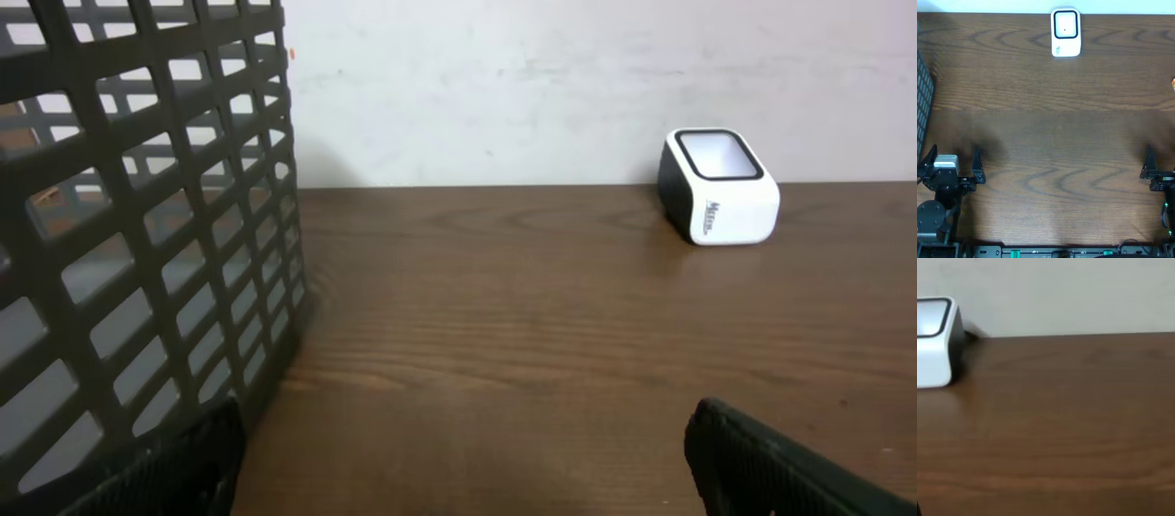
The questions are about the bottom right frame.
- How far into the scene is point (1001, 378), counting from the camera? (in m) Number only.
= 0.509
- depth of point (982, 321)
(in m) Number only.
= 0.612
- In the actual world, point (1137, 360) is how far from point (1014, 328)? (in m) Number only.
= 0.214
